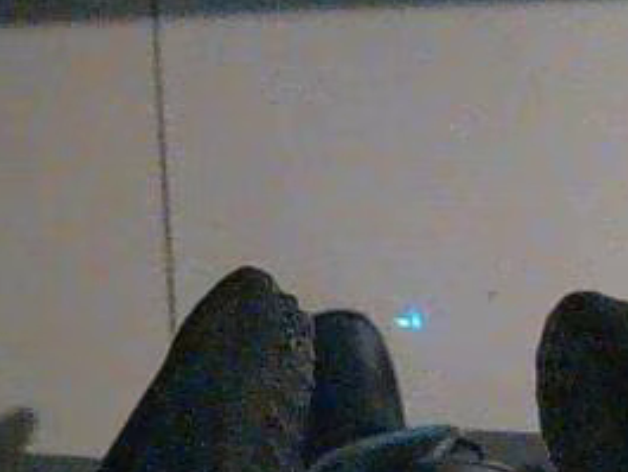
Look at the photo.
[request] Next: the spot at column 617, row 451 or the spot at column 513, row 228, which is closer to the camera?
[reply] the spot at column 617, row 451
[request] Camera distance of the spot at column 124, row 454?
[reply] 7.4cm
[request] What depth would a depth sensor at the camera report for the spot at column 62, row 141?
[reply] 63.8cm
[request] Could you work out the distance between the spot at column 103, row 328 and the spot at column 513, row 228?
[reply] 28.1cm
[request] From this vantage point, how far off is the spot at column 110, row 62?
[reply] 63.6cm
